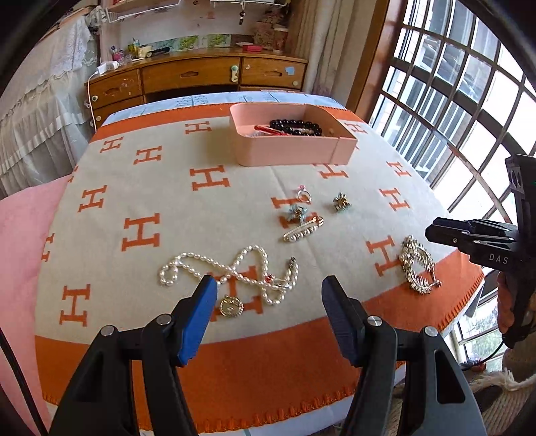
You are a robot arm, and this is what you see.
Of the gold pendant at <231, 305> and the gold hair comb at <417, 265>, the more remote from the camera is the gold hair comb.
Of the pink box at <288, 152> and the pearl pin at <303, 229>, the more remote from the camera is the pink box.
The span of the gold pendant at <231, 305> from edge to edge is 0.8 in.
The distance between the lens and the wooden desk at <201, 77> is 30.4 in.
